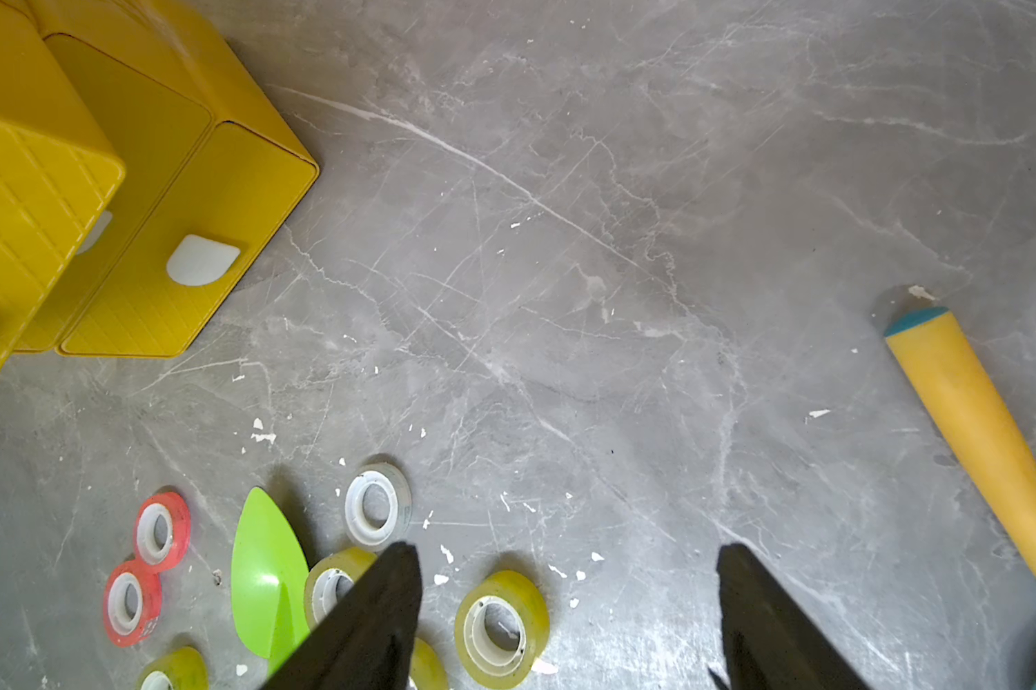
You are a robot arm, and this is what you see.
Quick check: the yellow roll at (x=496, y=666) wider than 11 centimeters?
no
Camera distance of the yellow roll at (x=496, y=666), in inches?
9 inches
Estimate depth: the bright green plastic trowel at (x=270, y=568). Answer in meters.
0.31 meters
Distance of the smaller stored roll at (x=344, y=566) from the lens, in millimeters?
276 millimeters
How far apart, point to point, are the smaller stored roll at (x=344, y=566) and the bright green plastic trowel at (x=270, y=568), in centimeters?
7 centimeters
